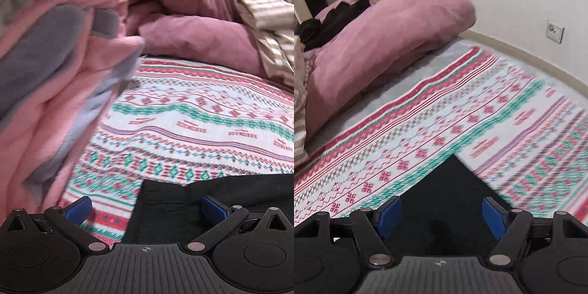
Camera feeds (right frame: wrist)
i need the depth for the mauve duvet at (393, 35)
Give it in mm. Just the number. 355
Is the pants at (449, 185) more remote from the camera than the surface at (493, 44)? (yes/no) no
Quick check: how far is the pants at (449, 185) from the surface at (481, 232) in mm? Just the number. 67
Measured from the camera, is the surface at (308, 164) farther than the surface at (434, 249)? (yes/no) yes
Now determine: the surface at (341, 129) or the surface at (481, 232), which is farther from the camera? surface at (341, 129)
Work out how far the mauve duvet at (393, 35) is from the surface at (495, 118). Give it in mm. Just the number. 267
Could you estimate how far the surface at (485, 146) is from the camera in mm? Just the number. 248
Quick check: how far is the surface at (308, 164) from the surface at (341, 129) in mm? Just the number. 93
